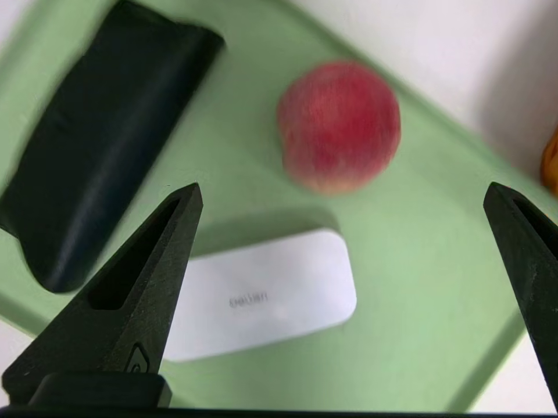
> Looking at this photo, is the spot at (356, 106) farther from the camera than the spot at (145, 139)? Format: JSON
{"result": false}
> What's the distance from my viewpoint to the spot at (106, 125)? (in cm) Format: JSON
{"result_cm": 21.1}
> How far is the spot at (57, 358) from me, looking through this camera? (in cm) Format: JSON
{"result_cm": 6.6}
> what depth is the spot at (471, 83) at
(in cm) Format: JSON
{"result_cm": 24.6}
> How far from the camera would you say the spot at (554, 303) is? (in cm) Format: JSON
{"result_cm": 7.6}
